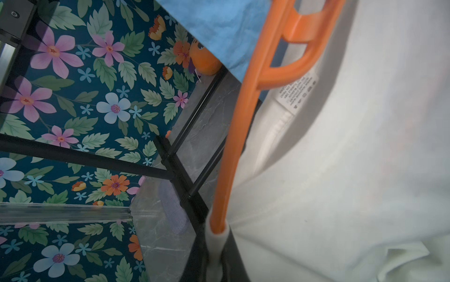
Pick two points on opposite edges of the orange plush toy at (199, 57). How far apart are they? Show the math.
Physical size ≈ 9.2 cm
Edge pixels: (190, 48), (215, 72)
Size in the image = √((215 − 190)² + (72 − 48)²) = 35 px
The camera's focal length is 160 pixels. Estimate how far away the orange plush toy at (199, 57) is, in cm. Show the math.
Distance = focal length × physical size / size in the image = 160 × 9.2 / 35 = 42.1 cm
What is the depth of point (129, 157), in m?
0.551
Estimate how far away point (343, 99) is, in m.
0.092
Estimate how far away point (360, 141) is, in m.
0.098
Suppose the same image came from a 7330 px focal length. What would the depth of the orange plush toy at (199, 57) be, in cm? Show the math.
Distance = focal length × physical size / size in the image = 7330 × 9.2 / 35 = 1926.7 cm
